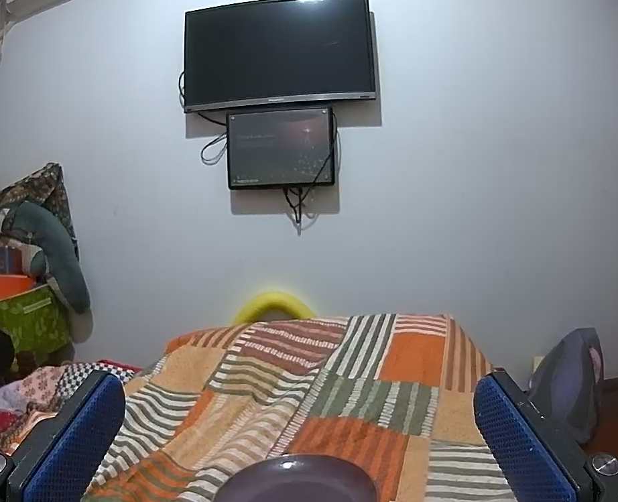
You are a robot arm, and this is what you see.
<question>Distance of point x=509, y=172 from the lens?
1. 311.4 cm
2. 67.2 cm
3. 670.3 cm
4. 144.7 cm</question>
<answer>4</answer>
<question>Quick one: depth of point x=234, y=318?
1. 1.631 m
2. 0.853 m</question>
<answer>1</answer>
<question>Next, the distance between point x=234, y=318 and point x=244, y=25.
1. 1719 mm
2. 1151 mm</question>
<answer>2</answer>
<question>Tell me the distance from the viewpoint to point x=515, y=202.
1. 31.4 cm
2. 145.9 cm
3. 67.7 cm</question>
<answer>2</answer>
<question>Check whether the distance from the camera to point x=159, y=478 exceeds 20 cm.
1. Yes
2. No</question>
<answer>1</answer>
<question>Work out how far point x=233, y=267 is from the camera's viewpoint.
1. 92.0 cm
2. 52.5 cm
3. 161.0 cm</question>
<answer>3</answer>
